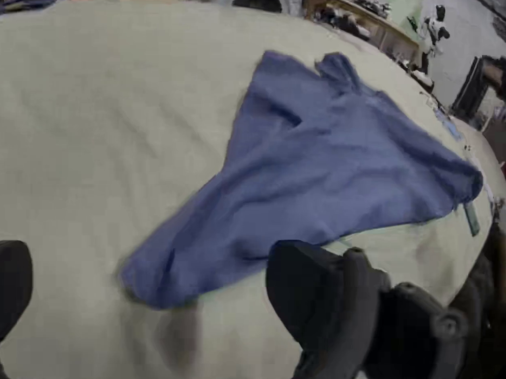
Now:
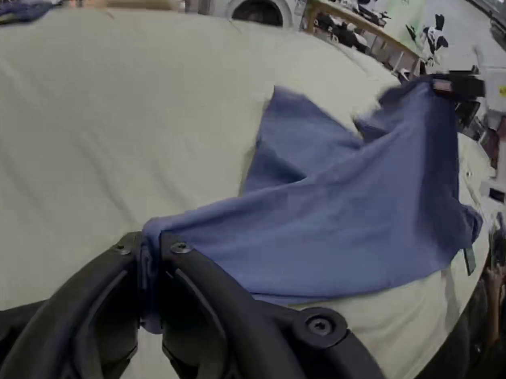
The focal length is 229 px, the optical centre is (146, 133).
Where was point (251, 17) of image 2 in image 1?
[250, 5]
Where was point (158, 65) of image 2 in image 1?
[164, 36]
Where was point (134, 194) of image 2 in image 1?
[147, 119]
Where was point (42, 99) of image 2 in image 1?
[61, 58]
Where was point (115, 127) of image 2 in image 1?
[128, 75]
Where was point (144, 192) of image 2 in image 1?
[155, 117]
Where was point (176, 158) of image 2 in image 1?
[182, 96]
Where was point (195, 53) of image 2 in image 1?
[197, 28]
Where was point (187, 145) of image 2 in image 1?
[191, 87]
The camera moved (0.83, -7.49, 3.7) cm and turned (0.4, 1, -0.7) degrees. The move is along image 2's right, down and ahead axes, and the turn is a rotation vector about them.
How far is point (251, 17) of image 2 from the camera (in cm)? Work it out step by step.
In image 1: (250, 5)
Lens distortion: too large to triangulate
Depth by eye ~ 113.1 cm
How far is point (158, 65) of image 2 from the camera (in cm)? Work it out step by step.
In image 1: (164, 36)
Lens distortion: too large to triangulate
Depth by eye ~ 42.6 cm
